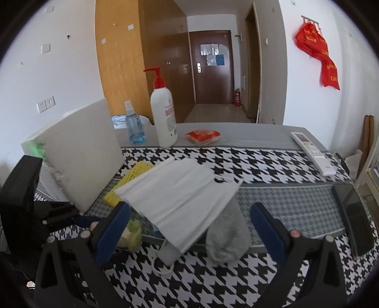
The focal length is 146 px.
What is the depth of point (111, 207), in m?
0.215
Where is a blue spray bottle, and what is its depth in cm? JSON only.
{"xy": [133, 125], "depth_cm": 37.4}
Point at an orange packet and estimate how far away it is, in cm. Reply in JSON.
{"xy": [202, 136], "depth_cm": 34.5}
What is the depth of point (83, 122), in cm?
19.8
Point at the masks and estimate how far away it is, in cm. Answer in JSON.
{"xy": [179, 196], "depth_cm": 17.8}
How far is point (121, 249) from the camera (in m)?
0.146
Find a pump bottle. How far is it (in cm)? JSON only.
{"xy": [163, 116], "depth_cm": 31.4}
